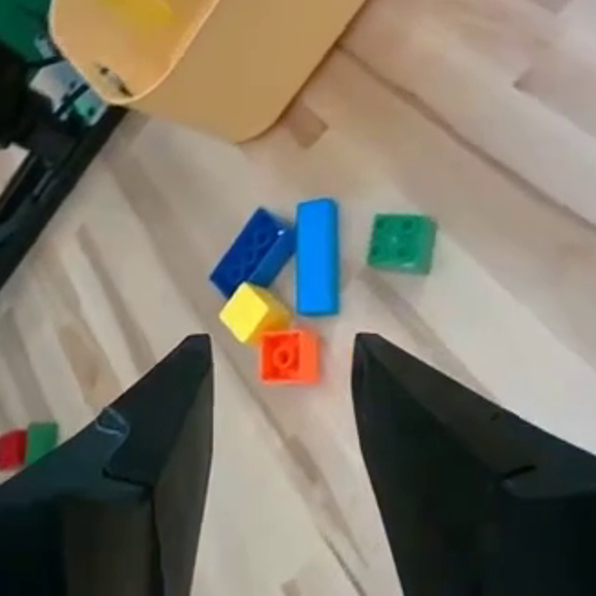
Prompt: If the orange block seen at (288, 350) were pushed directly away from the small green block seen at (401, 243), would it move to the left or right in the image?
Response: Left.

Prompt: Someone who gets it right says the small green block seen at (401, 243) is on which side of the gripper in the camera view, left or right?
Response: Right.

